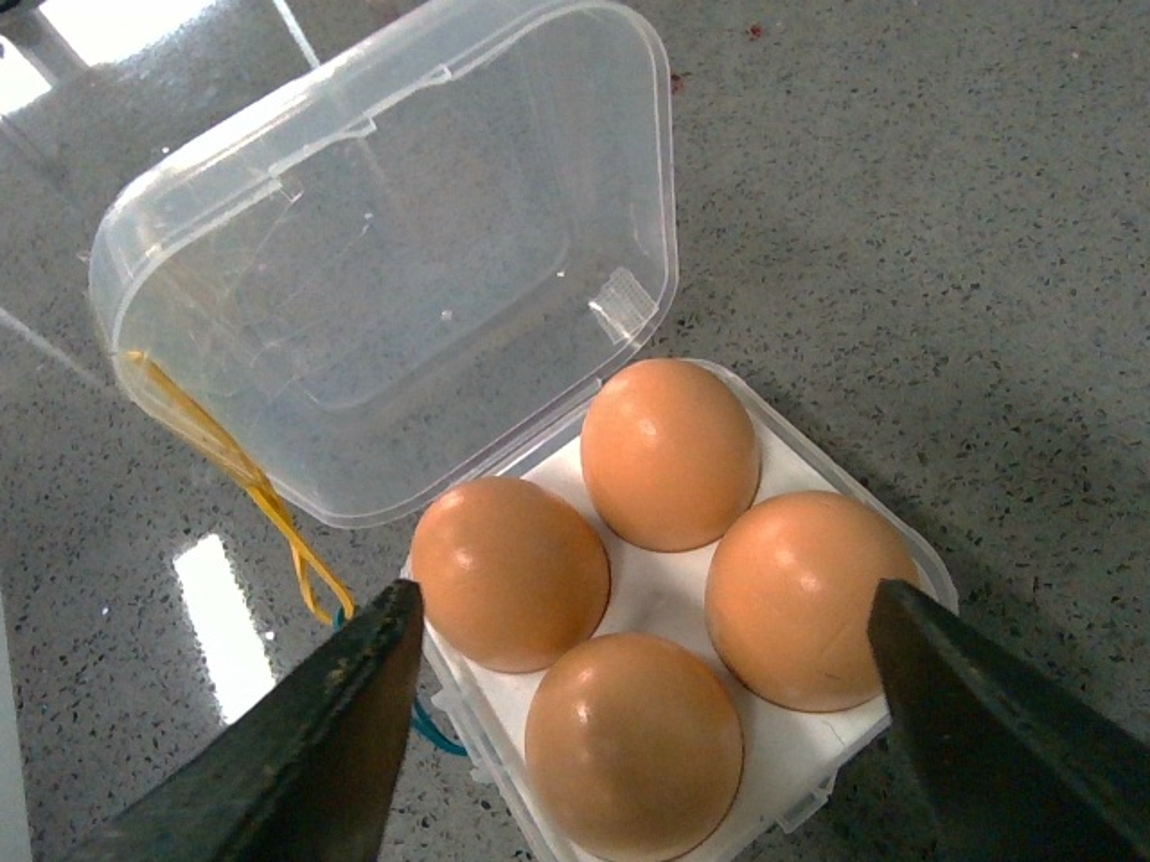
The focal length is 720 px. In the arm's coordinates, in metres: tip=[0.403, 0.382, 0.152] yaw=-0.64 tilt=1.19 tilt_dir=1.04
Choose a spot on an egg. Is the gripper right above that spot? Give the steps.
Egg: pixel (800, 564)
Where the gripper would land: (666, 678)
Gap right in the picture ≈ 0.026 m
Gap up in the picture ≈ 0.017 m
Picture right, in the arm's axes = (cos(yaw), sin(yaw)) = (cos(-0.64), sin(-0.64)) = (0.802, -0.597)
Picture up, in the arm's axes = (-sin(yaw), cos(yaw)) = (0.597, 0.802)
Move = gap right × picture right + gap up × picture up = 0.026 × (0.802, -0.597) + 0.017 × (0.597, 0.802) = (0.031, -0.002) m
New position = tip + move = (0.403, 0.382) + (0.031, -0.002) = (0.434, 0.380) m
Distance to move = √(0.031² + (-0.002)²) = 0.031 m
Lined up (within 0.02 m)? 0.031 ≥ 0.02, so no
